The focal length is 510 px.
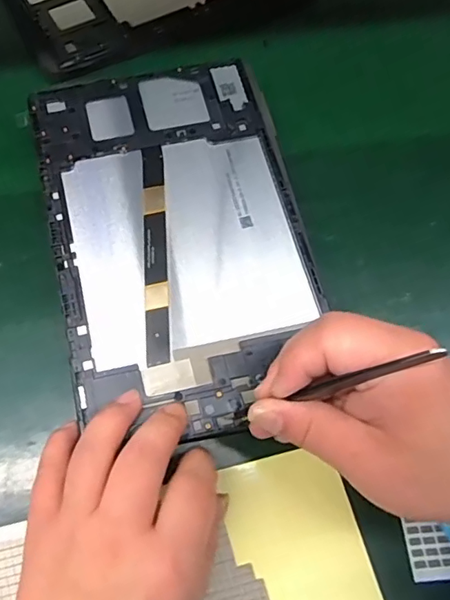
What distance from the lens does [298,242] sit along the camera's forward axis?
32.2cm

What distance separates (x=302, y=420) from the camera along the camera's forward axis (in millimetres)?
239

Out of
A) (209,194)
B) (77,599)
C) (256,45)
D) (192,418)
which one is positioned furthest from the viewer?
(256,45)

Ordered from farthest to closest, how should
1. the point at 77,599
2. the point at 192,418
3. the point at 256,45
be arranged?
the point at 256,45, the point at 192,418, the point at 77,599

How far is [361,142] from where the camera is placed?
1.297ft

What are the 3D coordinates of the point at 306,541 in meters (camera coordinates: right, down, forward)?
(0.041, 0.131, 0.293)

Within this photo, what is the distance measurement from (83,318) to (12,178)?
0.120m

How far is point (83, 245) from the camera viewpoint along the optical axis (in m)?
0.298

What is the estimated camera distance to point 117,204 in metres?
0.309

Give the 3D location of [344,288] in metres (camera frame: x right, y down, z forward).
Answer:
(0.073, -0.008, 0.344)

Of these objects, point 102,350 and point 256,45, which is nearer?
point 102,350

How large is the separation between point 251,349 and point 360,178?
0.533ft

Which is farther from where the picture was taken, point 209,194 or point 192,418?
point 209,194

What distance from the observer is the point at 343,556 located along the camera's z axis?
29.3cm

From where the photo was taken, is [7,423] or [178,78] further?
[178,78]

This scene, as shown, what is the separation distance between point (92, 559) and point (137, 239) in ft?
0.567

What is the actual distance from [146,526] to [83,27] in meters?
0.359

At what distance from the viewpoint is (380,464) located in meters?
0.230

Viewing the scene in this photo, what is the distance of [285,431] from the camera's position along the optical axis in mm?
242

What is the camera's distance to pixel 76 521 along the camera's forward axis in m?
0.221

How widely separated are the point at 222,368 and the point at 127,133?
165mm

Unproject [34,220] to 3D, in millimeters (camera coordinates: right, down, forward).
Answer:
(-126, -53, 316)
